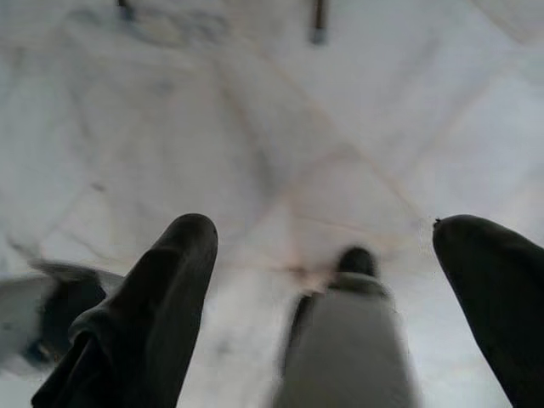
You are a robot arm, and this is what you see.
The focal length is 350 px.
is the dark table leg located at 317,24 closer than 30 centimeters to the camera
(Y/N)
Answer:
N.
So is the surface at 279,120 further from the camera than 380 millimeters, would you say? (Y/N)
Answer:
Y.
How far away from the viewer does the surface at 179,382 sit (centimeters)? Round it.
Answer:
8 centimeters.
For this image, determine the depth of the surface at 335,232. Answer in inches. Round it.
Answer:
23 inches.
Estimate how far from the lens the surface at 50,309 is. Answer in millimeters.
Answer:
304 millimeters.
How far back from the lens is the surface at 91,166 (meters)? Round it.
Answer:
0.81 meters.
